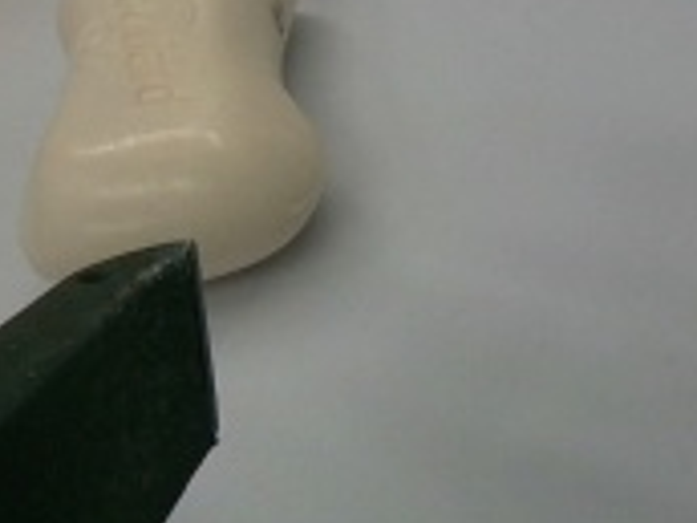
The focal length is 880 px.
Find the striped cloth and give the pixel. The camera can't see the striped cloth from here.
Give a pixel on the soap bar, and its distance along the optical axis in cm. 176,95, 15.6 cm
